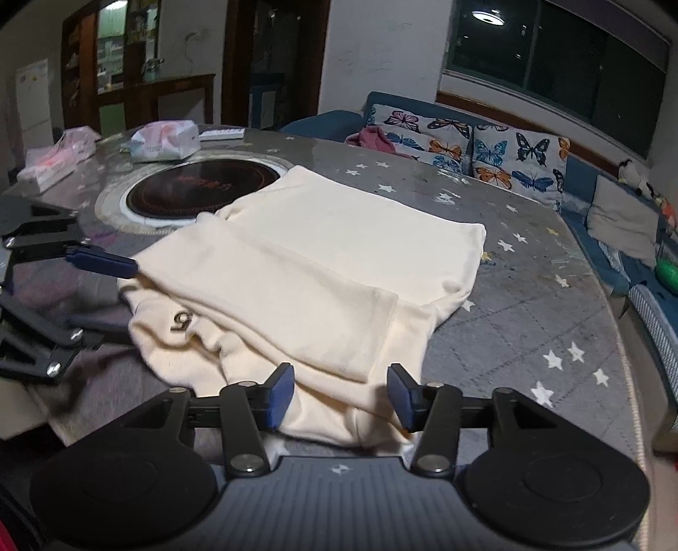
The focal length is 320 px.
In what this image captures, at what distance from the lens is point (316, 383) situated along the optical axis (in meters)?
0.17

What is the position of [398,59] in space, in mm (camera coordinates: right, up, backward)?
(378, 1388, -1663)

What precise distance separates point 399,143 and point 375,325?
5.434 ft

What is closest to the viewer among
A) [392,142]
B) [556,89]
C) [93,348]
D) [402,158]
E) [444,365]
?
[93,348]

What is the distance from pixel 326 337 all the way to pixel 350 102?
209.9cm

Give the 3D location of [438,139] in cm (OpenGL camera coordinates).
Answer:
(56.2, 77.9, -162.6)

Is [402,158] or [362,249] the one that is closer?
[362,249]

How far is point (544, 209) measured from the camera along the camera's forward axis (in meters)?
0.54

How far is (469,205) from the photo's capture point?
0.47 m

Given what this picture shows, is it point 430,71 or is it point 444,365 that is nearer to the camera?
point 444,365

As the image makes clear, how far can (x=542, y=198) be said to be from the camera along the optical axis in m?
1.53

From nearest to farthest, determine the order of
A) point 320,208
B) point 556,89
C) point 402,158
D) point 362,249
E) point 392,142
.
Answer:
point 362,249 → point 320,208 → point 402,158 → point 392,142 → point 556,89

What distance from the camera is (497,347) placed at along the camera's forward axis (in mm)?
228

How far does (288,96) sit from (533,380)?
12.983 feet

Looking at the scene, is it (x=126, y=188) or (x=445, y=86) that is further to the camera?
(x=445, y=86)

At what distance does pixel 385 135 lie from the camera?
1.66 meters

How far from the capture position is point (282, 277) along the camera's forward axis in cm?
24.0

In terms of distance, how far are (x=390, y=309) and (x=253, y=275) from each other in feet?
0.35

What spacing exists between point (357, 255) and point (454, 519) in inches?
10.64

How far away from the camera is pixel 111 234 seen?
0.982ft

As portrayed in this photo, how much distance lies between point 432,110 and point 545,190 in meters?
0.81

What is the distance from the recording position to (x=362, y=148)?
640 millimetres

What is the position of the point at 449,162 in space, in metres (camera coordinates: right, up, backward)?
(0.602, 0.624, -1.587)
